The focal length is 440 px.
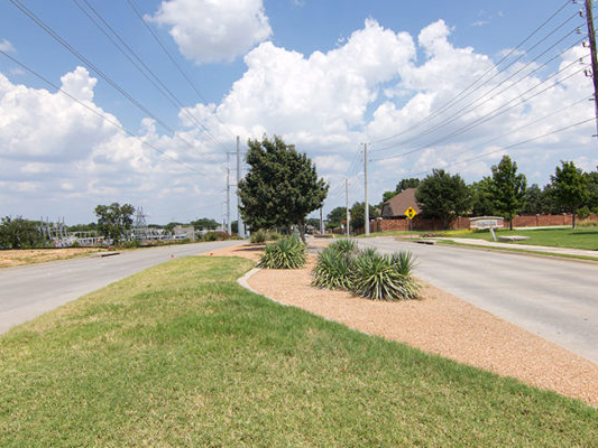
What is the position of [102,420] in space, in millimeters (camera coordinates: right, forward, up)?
(-1587, 3504, -1592)

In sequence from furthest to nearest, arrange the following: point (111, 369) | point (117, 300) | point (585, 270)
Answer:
point (585, 270) → point (117, 300) → point (111, 369)

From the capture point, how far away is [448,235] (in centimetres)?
4341

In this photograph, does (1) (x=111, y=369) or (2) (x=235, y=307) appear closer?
(1) (x=111, y=369)

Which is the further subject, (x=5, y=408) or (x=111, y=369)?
(x=111, y=369)

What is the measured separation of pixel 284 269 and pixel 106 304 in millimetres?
7442

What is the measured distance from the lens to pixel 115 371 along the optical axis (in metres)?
4.57

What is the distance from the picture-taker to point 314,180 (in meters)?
24.2

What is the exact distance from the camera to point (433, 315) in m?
7.99

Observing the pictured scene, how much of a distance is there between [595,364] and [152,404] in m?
5.25

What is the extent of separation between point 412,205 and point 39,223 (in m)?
49.8

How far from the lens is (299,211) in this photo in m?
24.2

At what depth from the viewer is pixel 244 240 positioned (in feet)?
193

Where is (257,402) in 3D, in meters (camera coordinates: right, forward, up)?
(-0.37, 3.83, -1.58)

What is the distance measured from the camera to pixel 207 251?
32109mm

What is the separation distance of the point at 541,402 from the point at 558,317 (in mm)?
4980

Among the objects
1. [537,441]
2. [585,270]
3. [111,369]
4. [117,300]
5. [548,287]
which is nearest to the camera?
[537,441]

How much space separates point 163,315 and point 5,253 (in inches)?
1450

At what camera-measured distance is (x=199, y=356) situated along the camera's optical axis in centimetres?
502

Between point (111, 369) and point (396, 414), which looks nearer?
point (396, 414)

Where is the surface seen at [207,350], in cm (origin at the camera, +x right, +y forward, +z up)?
(-111, 525, -153)

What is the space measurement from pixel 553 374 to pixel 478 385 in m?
1.36

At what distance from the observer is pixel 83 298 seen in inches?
401
